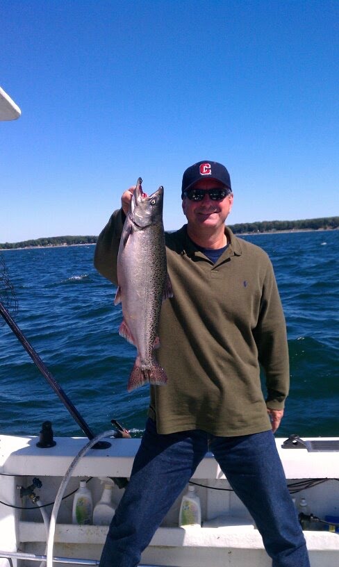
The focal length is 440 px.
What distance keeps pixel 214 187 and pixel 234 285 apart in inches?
25.0

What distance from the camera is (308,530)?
3328 mm

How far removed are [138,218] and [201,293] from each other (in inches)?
23.7

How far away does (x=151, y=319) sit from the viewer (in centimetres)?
270

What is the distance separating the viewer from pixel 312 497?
11.3 ft

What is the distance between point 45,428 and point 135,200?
1.98 metres

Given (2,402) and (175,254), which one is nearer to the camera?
(175,254)

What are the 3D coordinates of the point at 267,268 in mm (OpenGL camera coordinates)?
(654, 99, -2941)

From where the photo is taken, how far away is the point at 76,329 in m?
12.9

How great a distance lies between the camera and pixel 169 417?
2.75 metres

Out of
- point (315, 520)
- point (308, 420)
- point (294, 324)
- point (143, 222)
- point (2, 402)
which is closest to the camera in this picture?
point (143, 222)

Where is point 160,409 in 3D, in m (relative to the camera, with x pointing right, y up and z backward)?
(-0.06, -0.79, -2.76)

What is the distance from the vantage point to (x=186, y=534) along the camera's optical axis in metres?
3.27

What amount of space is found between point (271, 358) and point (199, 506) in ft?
4.22

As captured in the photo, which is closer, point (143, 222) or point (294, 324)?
point (143, 222)

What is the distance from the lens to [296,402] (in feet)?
23.8

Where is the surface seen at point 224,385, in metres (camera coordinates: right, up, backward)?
(0.34, -0.63, -2.72)

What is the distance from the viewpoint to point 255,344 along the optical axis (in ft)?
9.50

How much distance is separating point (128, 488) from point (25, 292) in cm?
1978

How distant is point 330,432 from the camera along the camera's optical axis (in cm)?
629

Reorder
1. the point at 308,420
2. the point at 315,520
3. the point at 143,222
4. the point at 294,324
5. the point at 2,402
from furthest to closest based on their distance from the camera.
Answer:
the point at 294,324 > the point at 2,402 > the point at 308,420 > the point at 315,520 > the point at 143,222

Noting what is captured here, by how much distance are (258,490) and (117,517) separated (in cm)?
89
